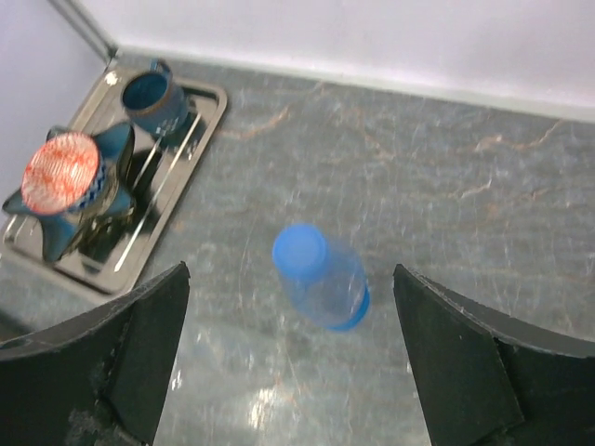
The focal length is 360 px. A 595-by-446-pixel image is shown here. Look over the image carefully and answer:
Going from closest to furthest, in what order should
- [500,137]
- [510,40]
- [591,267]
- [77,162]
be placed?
[591,267]
[510,40]
[500,137]
[77,162]

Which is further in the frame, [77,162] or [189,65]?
[189,65]

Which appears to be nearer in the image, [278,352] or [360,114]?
[278,352]

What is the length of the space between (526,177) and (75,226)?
0.56m

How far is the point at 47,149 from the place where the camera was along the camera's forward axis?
1.645ft

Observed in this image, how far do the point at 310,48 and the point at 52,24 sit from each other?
0.43 m

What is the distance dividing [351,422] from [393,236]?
0.664ft

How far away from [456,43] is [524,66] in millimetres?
83

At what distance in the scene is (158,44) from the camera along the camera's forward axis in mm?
620

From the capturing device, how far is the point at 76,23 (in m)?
0.61

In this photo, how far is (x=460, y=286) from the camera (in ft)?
1.27

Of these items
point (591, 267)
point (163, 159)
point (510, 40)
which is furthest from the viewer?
point (163, 159)

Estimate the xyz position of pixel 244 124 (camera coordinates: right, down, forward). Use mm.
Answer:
(-74, -142, 522)

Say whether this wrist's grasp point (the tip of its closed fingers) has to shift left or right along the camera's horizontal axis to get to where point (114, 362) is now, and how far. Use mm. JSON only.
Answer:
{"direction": "left", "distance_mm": 42}

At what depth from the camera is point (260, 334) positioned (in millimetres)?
414

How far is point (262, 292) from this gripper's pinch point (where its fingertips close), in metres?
0.29

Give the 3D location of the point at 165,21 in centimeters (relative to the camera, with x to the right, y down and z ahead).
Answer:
(-20.3, -31.6, 56.3)

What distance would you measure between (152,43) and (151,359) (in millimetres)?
656

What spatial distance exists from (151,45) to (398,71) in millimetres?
428

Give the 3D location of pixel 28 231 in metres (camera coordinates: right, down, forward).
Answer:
(-0.400, 0.012, 0.538)

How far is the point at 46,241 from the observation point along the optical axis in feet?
1.56

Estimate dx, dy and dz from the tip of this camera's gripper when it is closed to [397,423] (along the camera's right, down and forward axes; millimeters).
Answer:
(102, 176, 206)

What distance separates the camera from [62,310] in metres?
0.48

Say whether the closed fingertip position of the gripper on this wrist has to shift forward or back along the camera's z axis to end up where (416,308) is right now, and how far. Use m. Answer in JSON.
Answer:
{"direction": "back", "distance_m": 0.027}

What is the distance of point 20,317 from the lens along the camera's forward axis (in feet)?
1.61

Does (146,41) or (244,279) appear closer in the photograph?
(244,279)

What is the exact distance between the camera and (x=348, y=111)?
0.49m
